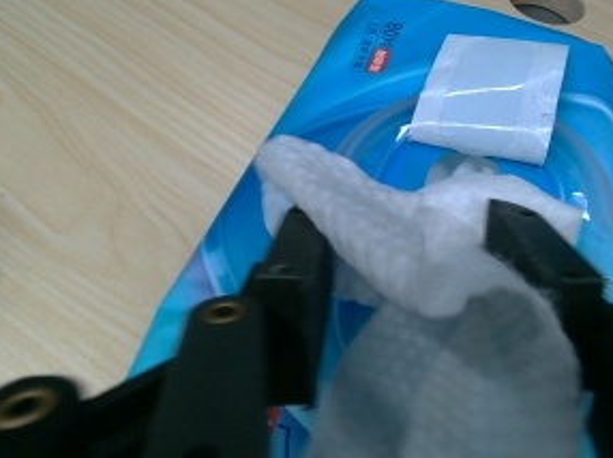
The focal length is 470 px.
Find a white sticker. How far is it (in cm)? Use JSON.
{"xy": [491, 95], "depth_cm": 13.4}
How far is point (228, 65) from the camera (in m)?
0.243
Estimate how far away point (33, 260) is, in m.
0.175
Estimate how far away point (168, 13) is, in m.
0.263
